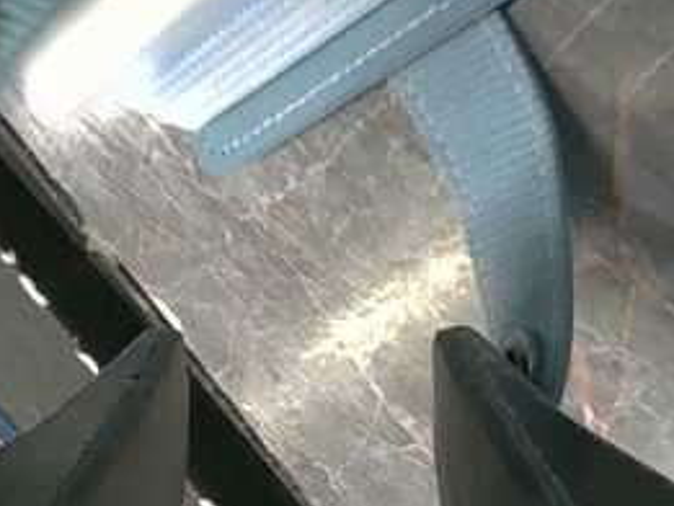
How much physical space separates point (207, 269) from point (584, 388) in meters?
0.08

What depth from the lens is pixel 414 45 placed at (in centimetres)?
14.7

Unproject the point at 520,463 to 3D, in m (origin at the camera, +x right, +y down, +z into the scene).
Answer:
(0.016, 0.018, 0.096)

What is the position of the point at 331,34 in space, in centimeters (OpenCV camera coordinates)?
(-0.1, -3.0, 15.1)

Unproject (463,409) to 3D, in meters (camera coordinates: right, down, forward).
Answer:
(0.013, 0.016, 0.116)

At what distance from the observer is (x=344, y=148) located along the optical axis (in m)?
0.17

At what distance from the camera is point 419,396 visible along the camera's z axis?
193 millimetres

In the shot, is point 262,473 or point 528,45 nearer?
point 528,45

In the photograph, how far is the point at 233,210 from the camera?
196 mm

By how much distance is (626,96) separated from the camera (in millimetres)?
139

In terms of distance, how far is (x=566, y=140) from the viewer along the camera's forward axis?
148 millimetres

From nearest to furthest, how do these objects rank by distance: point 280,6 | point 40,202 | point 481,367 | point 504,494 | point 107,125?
point 504,494, point 481,367, point 280,6, point 107,125, point 40,202

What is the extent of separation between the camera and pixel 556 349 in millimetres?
157

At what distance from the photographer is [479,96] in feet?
0.48

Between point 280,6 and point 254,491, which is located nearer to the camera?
point 280,6

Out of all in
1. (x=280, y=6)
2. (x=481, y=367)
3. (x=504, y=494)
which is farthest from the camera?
(x=280, y=6)

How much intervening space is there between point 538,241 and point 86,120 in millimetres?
96

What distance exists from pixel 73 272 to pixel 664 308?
0.14 m

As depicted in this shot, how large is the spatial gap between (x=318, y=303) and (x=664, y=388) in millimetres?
62

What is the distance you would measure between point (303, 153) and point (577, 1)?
5.7 centimetres

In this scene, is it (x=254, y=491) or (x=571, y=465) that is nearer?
(x=571, y=465)

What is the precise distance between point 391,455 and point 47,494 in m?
0.12

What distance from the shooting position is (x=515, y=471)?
0.308 ft
